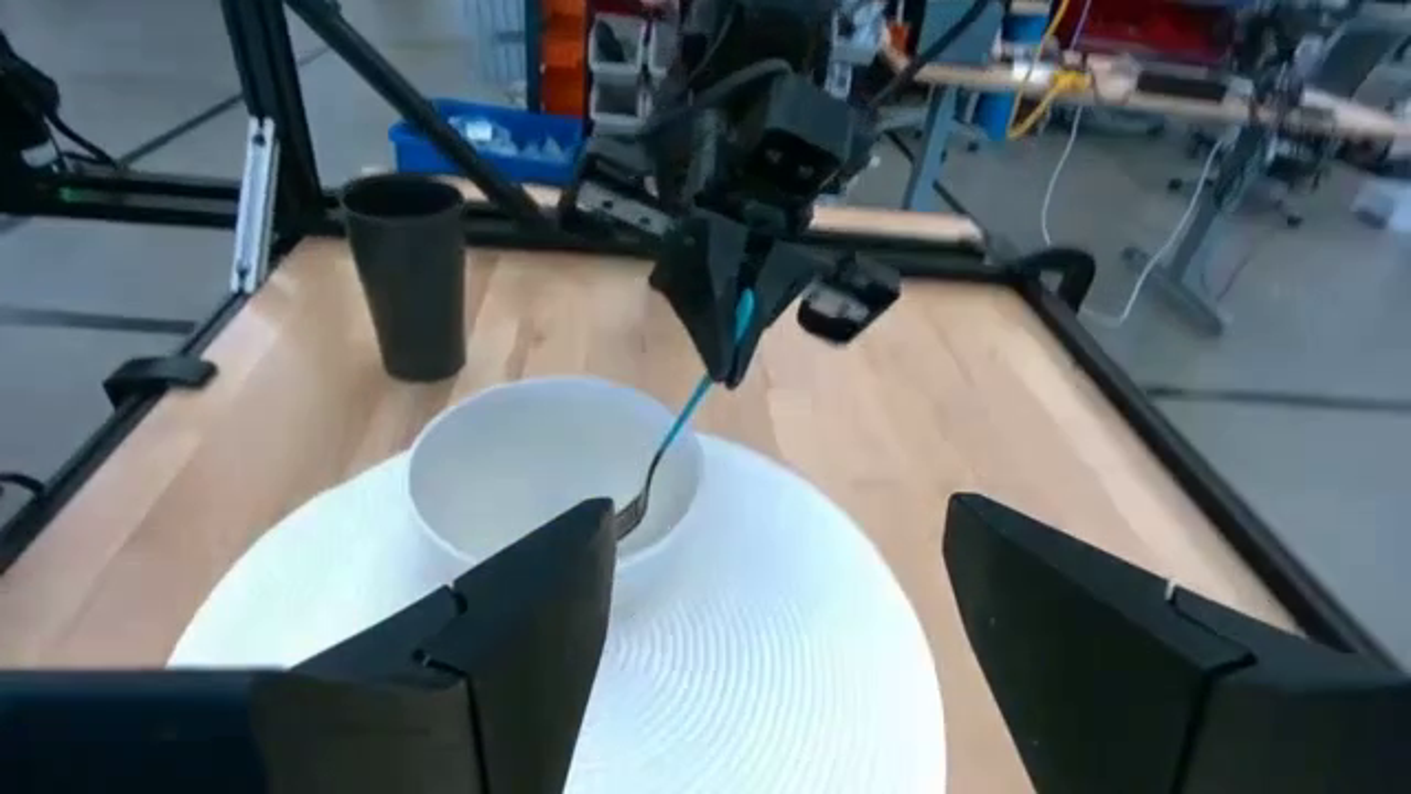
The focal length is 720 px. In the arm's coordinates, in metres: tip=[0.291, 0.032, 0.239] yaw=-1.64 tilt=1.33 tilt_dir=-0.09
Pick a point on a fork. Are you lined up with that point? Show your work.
Fork: pixel (669, 435)
Spot straight below the gripper: below the picture
Gap right in the picture ≈ -0.018 m
Gap up in the picture ≈ 0.243 m
Picture right, in the arm's axes = (cos(yaw), sin(yaw)) = (cos(-1.64), sin(-1.64)) = (-0.069, -0.998)
Picture up, in the arm's axes = (-sin(yaw), cos(yaw)) = (0.998, -0.069)
Move = gap right · picture right + gap up · picture up = -0.018 · (-0.069, -0.998) + 0.243 · (0.998, -0.069) = (0.244, 0.001) m
Goal = tip + move = (0.291, 0.032) + (0.244, 0.001) = (0.535, 0.033) m
Distance to move = √(0.244² + 0.001²) = 0.244 m
Lined up (within 0.02 m)? 0.244 ≥ 0.02, so no
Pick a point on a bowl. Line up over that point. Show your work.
Bowl: pixel (519, 475)
Spot straight below the gripper: below the picture
Gap right in the picture ≈ -0.106 m
Gap up in the picture ≈ 0.249 m
Picture right, in the arm's axes = (cos(yaw), sin(yaw)) = (cos(-1.64), sin(-1.64)) = (-0.069, -0.998)
Picture up, in the arm's axes = (-sin(yaw), cos(yaw)) = (0.998, -0.069)
Move = gap right · picture right + gap up · picture up = -0.106 · (-0.069, -0.998) + 0.249 · (0.998, -0.069) = (0.256, 0.089) m
Goal = tip + move = (0.291, 0.032) + (0.256, 0.089) = (0.547, 0.121) m
Distance to move = √(0.256² + 0.089²) = 0.271 m
Lined up to begin with (within 0.02 m)? 0.271 ≥ 0.02, so no
